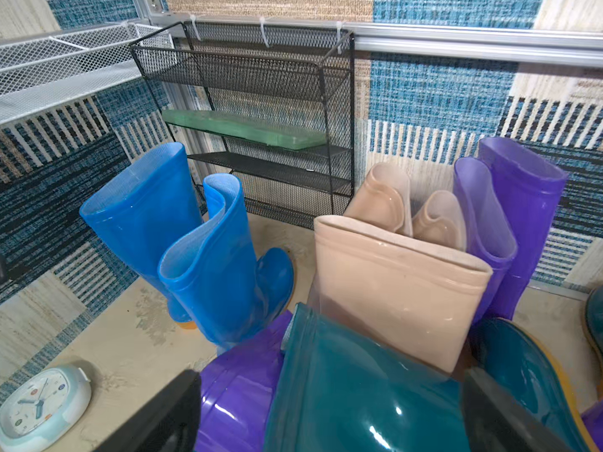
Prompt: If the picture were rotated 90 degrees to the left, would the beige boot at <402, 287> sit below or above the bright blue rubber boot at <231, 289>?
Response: above

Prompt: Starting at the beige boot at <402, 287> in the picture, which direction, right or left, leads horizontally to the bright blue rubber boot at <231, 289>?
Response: left

